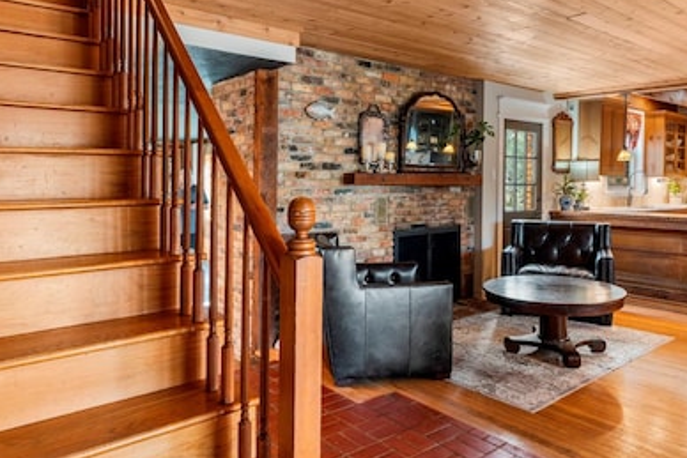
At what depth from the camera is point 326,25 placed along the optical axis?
159 inches

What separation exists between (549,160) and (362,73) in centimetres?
342

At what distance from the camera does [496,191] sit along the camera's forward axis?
646cm

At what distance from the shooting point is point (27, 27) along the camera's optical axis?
2869 mm

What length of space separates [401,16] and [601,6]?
52.4 inches

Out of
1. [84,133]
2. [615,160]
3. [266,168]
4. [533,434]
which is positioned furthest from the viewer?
[615,160]

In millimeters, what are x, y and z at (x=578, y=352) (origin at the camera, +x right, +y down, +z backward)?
(1817, 945, -4200)

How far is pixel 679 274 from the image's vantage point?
6.04 m

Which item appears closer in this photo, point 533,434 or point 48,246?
point 48,246

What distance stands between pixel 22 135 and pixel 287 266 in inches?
62.5

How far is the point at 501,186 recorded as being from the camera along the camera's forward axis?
6.54 metres

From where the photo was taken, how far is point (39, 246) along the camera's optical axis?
6.88 feet

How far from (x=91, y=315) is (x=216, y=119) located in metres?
0.84

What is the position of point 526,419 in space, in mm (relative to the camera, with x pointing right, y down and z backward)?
(1060, 1089, -3177)

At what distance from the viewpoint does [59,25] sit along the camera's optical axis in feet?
9.83

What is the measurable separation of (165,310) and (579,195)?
6646mm

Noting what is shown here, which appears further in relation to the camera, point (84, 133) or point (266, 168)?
point (266, 168)

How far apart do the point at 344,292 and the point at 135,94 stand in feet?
5.94

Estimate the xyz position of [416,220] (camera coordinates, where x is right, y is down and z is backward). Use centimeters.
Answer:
(79, -11, -573)

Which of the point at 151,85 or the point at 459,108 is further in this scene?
the point at 459,108

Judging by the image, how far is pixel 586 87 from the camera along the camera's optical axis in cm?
645

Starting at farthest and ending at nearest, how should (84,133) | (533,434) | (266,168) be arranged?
1. (266,168)
2. (533,434)
3. (84,133)

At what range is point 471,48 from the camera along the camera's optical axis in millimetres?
4642
